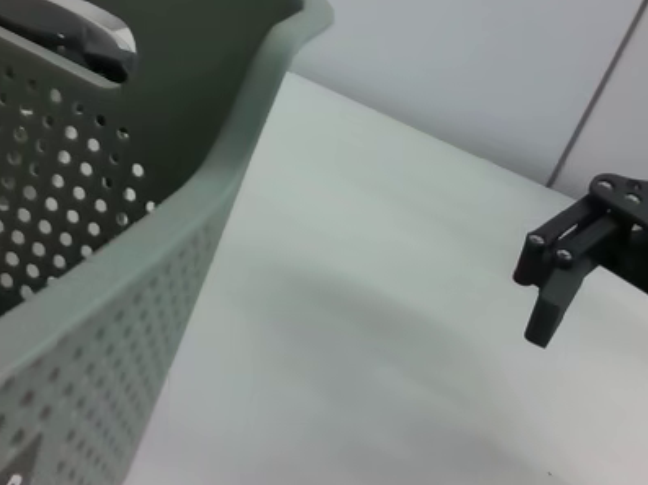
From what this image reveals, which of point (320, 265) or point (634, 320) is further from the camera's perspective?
point (634, 320)

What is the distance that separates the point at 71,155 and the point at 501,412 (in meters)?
0.26

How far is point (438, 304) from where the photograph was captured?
590mm

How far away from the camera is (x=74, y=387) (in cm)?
22.0

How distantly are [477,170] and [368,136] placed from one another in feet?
0.31

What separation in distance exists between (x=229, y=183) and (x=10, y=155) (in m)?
0.15

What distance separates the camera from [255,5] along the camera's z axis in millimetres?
318

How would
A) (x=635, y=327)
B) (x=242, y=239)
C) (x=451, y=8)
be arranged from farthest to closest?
(x=451, y=8)
(x=635, y=327)
(x=242, y=239)

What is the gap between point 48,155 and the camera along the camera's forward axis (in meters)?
0.37

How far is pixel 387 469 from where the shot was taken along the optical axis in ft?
1.43

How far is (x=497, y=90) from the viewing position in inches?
33.50

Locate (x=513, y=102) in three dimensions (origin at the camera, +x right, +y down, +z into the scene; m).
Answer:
(0.158, -0.118, 0.851)

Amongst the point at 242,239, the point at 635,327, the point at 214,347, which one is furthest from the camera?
the point at 635,327

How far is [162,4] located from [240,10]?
0.03 m

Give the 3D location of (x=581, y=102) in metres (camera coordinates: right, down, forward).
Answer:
(0.210, -0.115, 0.836)

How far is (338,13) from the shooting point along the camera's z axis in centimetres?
86.2

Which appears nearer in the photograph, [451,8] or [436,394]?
[436,394]

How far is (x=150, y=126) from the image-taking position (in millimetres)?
348

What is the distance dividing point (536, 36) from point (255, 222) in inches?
13.70

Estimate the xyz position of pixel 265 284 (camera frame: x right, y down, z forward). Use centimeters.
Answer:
(-3.2, 2.3, 53.7)

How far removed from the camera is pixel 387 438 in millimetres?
457

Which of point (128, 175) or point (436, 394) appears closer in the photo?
point (128, 175)

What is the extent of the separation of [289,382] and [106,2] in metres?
0.20
